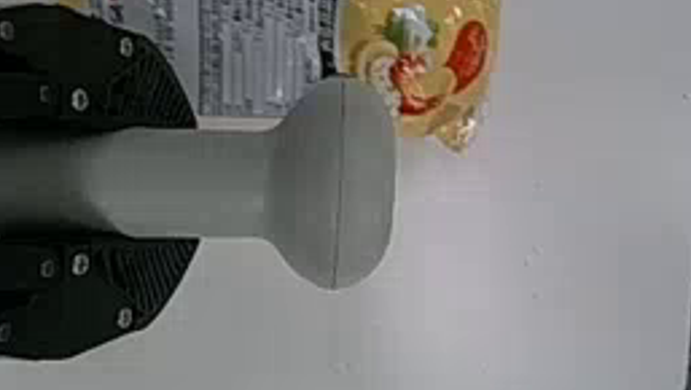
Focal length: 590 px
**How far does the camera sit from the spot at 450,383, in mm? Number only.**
424

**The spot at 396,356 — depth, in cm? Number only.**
39.7

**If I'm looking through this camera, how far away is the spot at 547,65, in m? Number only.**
0.413

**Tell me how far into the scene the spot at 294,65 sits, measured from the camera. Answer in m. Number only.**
0.258

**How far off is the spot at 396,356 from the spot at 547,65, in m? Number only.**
0.232

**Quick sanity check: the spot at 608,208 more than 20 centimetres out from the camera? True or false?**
True

